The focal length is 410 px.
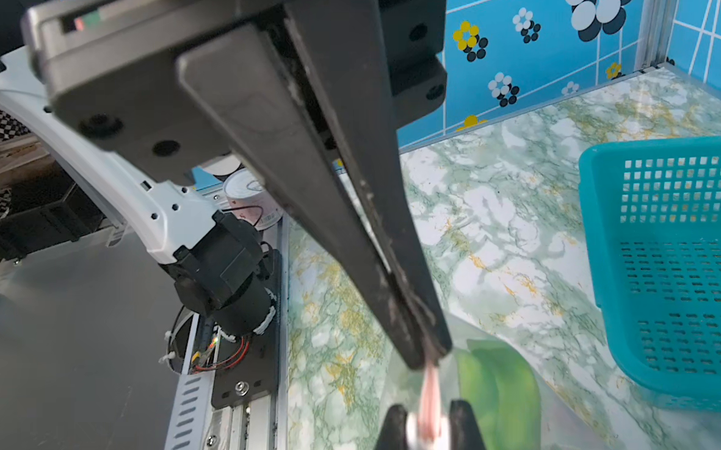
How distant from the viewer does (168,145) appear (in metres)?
0.119

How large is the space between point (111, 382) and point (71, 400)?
45 millimetres

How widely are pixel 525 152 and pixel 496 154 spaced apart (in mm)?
45

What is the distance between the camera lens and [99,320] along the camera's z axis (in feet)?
2.004

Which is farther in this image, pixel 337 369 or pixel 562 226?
pixel 562 226

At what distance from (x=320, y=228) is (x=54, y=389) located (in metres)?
0.605

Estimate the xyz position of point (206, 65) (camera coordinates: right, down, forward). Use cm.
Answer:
(-3.2, -3.2, 8.9)

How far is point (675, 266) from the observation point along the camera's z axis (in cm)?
41.5

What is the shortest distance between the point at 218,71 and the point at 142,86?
0.019m

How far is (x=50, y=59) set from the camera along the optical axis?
93 millimetres

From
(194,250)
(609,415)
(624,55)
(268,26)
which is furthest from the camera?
(624,55)

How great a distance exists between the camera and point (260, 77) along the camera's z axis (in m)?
0.089

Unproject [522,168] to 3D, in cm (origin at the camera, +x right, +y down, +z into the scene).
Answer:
(24.6, -8.0, 58.6)

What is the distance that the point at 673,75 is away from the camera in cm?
64.4

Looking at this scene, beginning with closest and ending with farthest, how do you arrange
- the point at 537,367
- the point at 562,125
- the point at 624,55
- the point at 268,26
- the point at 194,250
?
the point at 268,26 → the point at 537,367 → the point at 194,250 → the point at 562,125 → the point at 624,55

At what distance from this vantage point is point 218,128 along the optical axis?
0.090 m

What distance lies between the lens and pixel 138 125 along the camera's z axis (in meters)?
0.104

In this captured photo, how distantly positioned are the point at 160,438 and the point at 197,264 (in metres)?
0.175

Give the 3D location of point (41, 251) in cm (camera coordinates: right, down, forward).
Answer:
(-52.6, 3.7, 76.2)

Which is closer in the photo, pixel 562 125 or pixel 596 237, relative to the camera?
pixel 596 237

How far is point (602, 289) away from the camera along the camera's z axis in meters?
0.316

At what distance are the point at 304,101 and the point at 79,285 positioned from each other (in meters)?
0.711
